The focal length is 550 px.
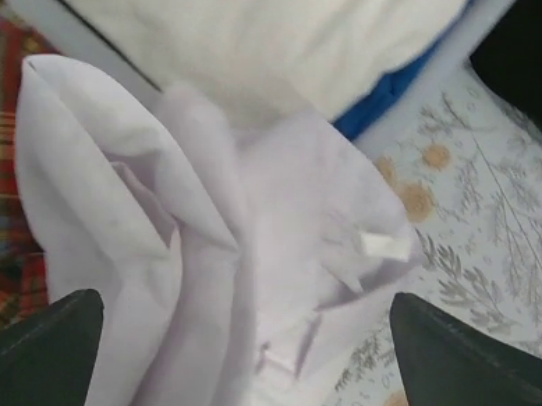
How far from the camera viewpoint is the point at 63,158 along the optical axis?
0.616 feet

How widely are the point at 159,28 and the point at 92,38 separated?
0.121ft

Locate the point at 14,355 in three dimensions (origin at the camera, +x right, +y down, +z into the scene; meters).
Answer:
(-0.046, 0.027, 0.094)

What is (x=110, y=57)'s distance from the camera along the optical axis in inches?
11.46

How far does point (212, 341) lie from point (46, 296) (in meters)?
0.10

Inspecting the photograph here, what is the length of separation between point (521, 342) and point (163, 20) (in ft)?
1.15

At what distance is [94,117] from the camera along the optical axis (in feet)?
0.64

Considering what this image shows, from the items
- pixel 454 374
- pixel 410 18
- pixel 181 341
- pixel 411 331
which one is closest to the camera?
pixel 454 374

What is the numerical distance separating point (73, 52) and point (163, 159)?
0.407ft

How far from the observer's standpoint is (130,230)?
19.2 cm

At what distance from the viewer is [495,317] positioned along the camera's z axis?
421 mm

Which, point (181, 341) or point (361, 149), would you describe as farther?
point (361, 149)

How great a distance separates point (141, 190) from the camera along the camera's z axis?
0.20 meters

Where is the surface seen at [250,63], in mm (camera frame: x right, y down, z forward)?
(-11, -75, 300)

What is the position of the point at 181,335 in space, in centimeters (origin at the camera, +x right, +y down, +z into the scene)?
(-3.4, 5.0, 20.2)

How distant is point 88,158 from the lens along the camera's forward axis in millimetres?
187

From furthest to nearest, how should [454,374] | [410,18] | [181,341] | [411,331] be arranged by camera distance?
[410,18] > [181,341] > [411,331] > [454,374]

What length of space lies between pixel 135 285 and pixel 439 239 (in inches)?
11.26

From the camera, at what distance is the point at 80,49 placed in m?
0.29

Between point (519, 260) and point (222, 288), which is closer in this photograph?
point (222, 288)

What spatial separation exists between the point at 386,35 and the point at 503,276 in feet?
0.75

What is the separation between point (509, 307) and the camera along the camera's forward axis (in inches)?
16.67

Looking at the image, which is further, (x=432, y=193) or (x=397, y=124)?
(x=432, y=193)
